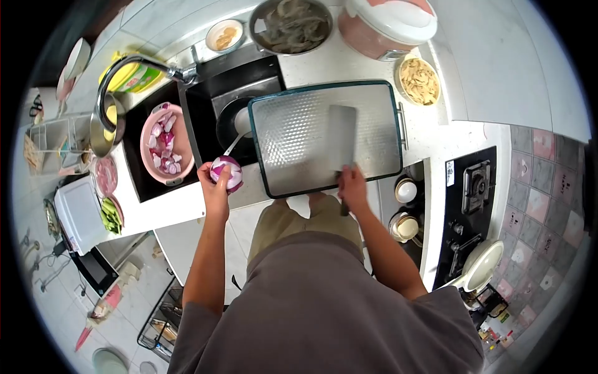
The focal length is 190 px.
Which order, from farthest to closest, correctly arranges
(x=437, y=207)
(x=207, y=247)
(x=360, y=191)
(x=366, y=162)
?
(x=437, y=207) > (x=366, y=162) > (x=360, y=191) > (x=207, y=247)

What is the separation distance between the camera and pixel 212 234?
359 millimetres

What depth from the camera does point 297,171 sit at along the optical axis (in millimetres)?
526

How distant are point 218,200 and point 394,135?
1.657ft

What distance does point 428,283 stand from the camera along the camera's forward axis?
73.7cm

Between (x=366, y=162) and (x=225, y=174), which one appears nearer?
(x=225, y=174)

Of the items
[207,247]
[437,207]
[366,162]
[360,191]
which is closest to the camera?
[207,247]

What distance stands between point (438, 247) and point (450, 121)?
543 millimetres

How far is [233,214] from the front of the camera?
1395 millimetres

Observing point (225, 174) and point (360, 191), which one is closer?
point (225, 174)

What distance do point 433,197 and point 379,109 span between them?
398 millimetres

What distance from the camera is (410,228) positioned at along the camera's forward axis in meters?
1.19

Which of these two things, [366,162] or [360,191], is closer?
[360,191]

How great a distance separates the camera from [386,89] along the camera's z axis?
1.547 ft

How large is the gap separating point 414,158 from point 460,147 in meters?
0.26

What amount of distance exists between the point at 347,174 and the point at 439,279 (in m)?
1.25

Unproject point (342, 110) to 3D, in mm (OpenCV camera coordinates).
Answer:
(98, -202, 465)

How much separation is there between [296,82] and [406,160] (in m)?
0.42

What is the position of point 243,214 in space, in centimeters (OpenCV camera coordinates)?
(-46.9, 20.6, 139.9)

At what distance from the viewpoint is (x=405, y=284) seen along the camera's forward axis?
0.32 metres

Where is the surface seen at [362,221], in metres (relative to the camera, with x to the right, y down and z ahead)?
(0.136, 0.081, 0.434)

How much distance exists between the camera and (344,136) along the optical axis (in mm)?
483

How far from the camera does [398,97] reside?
50.2cm
